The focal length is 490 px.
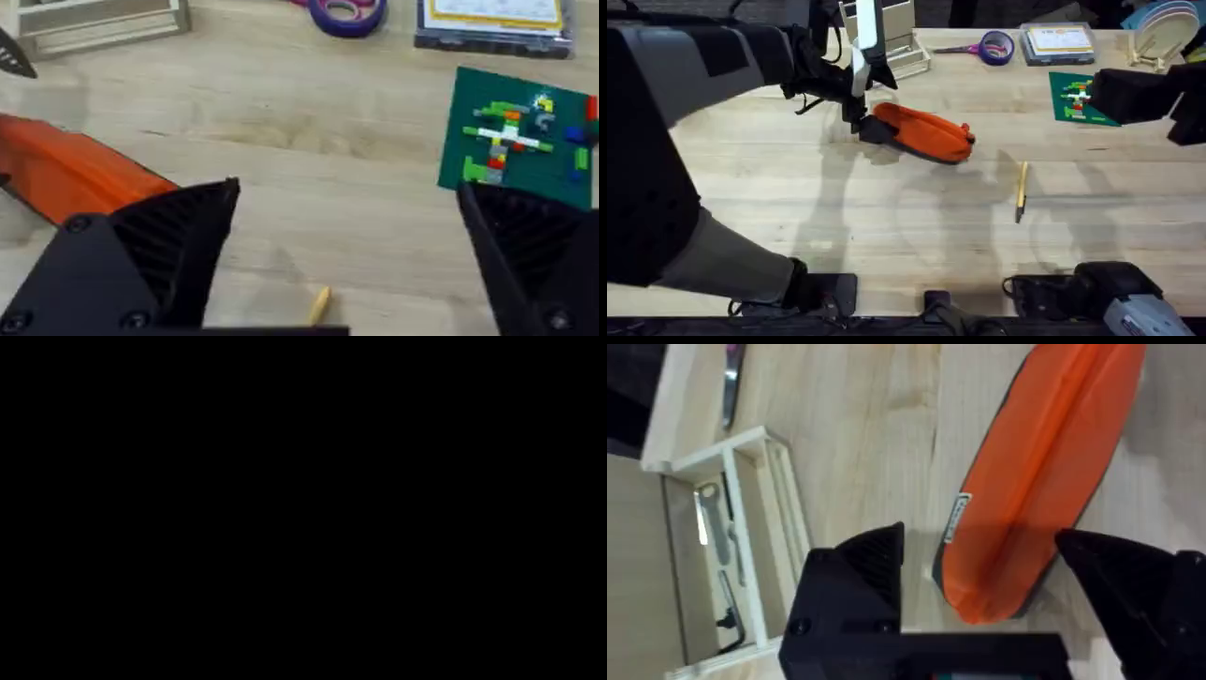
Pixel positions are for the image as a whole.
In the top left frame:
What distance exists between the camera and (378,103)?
1.810 feet

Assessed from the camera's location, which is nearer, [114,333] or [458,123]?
[114,333]

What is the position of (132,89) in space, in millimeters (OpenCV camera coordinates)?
(-189, -90, 574)

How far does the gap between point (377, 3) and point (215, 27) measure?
0.659ft

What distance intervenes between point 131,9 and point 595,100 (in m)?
0.553

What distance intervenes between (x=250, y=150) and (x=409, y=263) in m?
0.205

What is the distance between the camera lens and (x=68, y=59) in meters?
0.596

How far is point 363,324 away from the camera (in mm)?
453

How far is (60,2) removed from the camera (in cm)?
57.8

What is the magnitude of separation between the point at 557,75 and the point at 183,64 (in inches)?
17.50

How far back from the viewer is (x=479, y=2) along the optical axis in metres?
0.561

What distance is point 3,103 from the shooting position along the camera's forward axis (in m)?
0.573

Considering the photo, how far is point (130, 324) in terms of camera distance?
114mm

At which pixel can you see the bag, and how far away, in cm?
(70, 167), 44.2 cm

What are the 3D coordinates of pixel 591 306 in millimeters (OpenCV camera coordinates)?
(66, 31, 106)

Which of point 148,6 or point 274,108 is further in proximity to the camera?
point 148,6

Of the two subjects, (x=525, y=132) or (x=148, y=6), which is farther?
(x=148, y=6)

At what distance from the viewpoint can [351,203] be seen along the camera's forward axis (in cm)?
50.3
